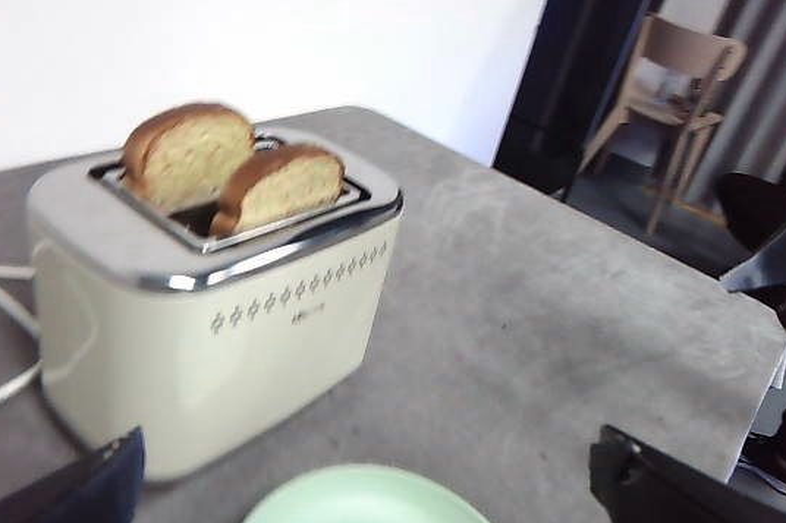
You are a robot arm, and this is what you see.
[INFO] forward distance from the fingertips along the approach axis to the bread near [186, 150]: 34.0 centimeters
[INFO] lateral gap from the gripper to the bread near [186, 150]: 12.3 centimeters to the left
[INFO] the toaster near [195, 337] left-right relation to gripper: left
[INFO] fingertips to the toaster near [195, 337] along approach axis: 24.3 centimeters
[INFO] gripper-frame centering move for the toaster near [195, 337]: 10.2 centimeters to the left and 7.6 centimeters down
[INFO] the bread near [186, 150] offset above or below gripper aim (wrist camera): 2.0 centimeters up
